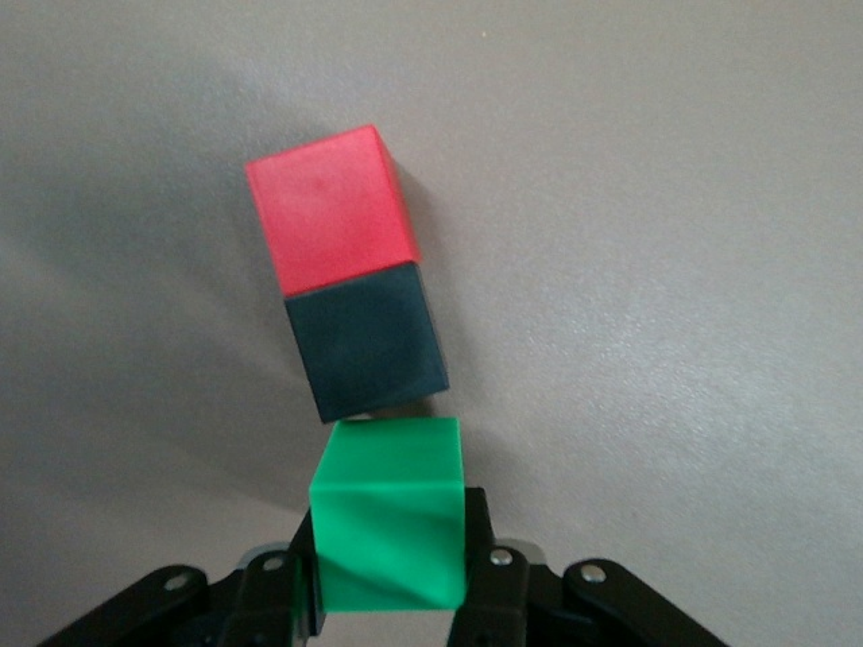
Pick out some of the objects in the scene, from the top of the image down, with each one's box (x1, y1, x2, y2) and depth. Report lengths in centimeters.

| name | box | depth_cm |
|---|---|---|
| red cube | [247, 125, 421, 298] | 13.4 |
| black cube | [285, 263, 449, 422] | 13.7 |

